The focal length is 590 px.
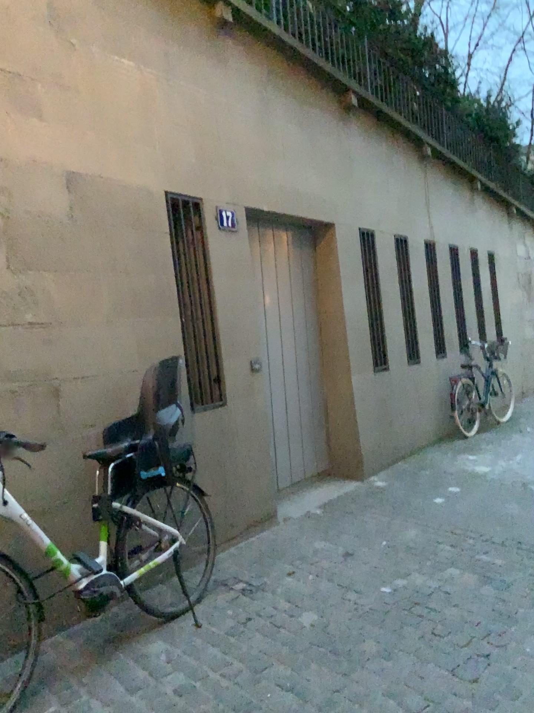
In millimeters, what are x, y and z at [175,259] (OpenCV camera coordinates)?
(-588, -582, 3838)

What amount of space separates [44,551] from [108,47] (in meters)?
2.78

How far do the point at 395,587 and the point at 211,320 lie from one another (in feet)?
6.70

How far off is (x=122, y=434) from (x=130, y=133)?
1799 mm

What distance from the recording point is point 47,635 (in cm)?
252

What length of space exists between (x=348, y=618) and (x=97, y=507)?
1.31 meters

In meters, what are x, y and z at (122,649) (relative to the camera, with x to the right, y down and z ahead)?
(-0.65, 1.35, 2.67)

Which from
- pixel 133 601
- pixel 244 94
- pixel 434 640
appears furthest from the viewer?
pixel 244 94

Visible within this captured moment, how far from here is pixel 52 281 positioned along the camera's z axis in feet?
9.94

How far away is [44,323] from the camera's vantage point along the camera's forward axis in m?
2.97

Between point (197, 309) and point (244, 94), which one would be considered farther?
point (244, 94)

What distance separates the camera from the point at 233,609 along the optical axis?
9.73 ft

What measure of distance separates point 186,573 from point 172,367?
1170 mm

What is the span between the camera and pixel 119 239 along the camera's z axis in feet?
11.3

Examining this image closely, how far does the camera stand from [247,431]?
4113 mm

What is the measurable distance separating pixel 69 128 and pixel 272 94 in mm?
2190

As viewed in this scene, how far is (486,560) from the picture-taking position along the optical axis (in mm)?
3424

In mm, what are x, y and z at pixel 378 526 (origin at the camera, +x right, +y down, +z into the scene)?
(771, 1217, 4051)

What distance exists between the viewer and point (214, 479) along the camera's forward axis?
12.8 ft

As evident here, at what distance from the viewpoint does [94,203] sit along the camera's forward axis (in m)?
3.29

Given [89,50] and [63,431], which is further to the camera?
[89,50]

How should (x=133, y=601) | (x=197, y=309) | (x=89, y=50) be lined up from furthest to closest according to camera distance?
(x=197, y=309) → (x=89, y=50) → (x=133, y=601)
